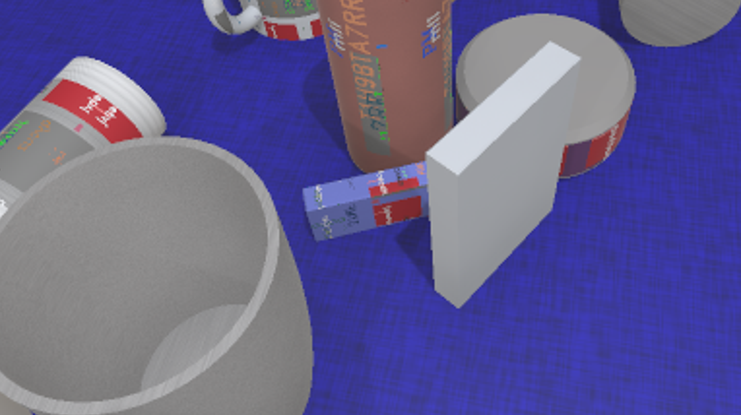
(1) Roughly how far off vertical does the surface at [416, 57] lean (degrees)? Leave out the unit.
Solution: 0
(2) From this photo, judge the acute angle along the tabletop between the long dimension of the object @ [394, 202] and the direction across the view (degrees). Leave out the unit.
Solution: 11
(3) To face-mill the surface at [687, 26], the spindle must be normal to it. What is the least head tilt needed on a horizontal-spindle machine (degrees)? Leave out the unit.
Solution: 0
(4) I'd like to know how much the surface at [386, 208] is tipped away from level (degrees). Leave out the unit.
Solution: 90
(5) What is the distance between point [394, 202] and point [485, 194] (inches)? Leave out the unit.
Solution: 3
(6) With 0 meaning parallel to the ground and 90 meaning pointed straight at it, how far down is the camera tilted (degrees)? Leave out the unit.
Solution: 57
